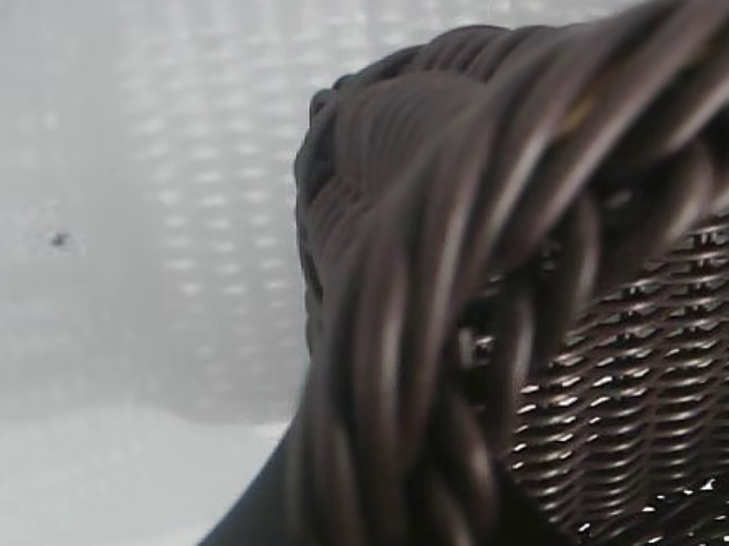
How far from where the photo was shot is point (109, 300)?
23.2cm

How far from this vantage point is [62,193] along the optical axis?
22.1cm

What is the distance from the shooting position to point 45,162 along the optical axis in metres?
0.218

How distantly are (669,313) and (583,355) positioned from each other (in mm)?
24

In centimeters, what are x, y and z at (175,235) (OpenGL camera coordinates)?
(-5.1, 1.0, -23.4)

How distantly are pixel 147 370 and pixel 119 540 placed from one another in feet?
0.168

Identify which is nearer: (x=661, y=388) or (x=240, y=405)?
(x=661, y=388)

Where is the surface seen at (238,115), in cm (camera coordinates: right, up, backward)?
(-3.4, 4.2, -23.1)

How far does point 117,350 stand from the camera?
23.6 cm

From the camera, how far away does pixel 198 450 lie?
251 millimetres

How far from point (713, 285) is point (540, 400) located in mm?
52

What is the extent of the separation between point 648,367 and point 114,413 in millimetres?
143

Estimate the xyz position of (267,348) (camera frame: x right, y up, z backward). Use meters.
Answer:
(-0.028, -0.022, -0.251)

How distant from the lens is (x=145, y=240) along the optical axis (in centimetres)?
23.1

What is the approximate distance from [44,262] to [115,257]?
0.017 m

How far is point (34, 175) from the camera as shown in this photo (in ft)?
0.714

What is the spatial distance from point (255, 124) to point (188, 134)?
0.71 inches

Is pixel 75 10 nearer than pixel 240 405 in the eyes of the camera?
Yes

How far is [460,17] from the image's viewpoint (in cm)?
24.5

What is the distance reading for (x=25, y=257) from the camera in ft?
0.727

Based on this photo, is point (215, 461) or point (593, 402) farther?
point (215, 461)
